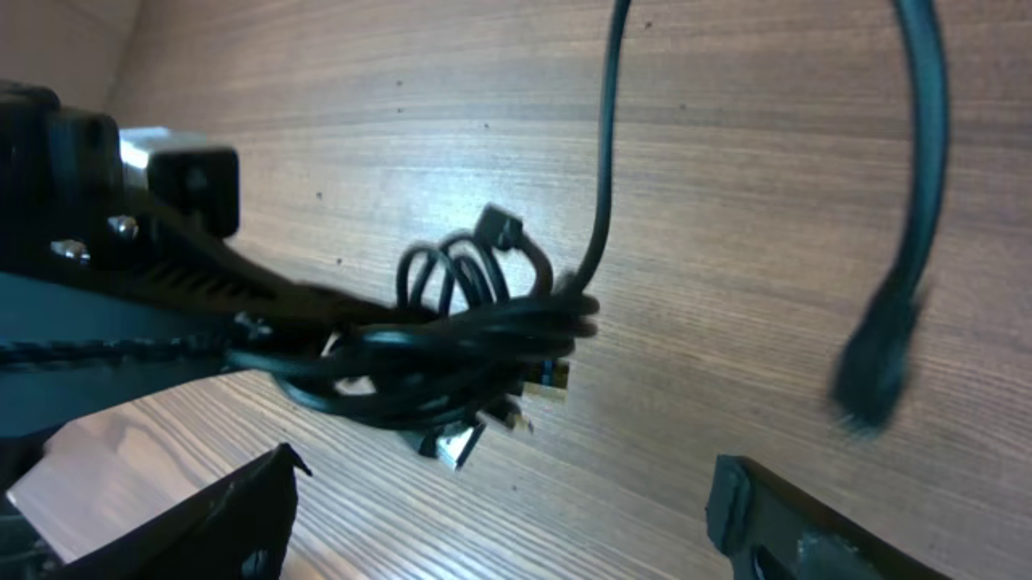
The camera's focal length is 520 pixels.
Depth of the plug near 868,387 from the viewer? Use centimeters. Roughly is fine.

Somewhere near 27 cm.

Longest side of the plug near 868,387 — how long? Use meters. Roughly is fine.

It measures roughly 0.07 m.

